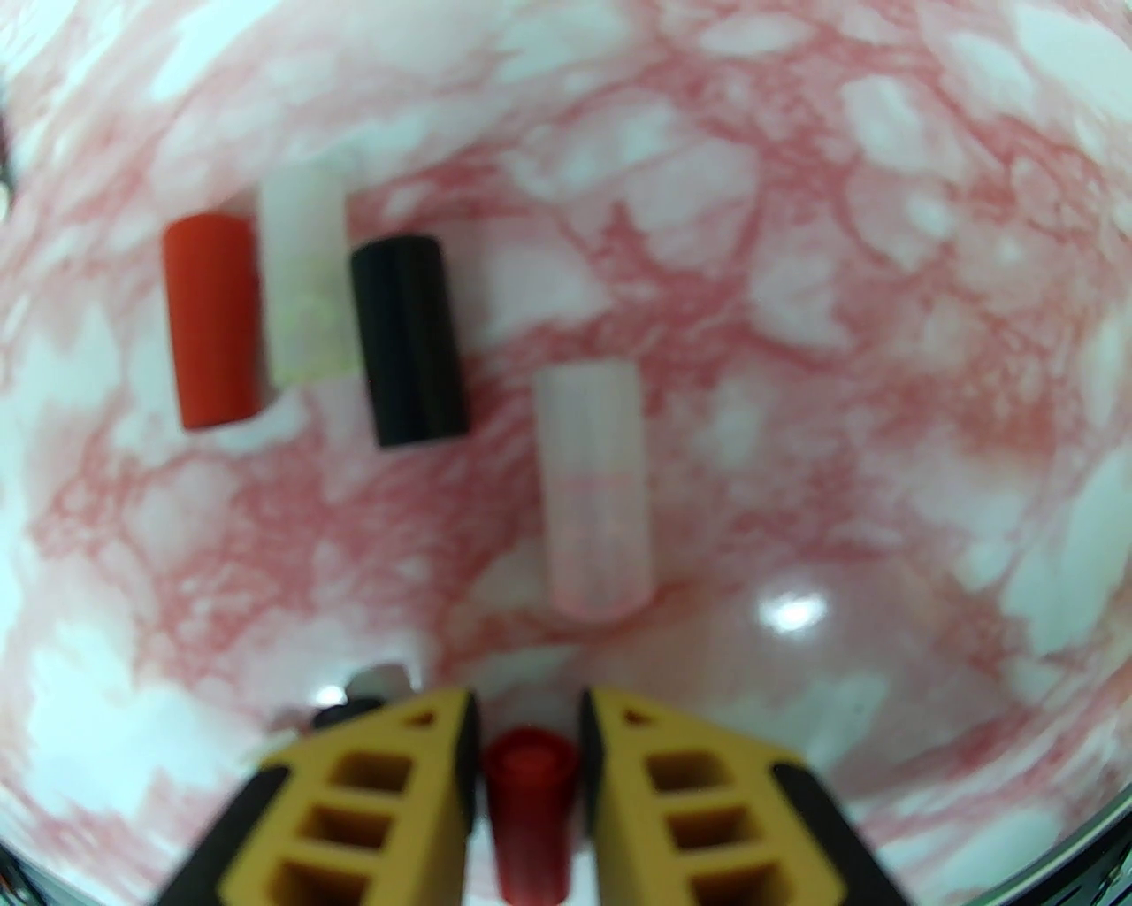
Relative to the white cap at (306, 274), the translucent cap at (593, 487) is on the right in the image.
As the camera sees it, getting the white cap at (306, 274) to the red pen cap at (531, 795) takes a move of 4cm to the right, 9cm down and 1cm back.
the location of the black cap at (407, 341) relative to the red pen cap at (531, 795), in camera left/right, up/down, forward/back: 2cm to the left, 7cm up and 0cm back
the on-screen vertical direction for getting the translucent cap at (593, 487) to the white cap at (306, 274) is up
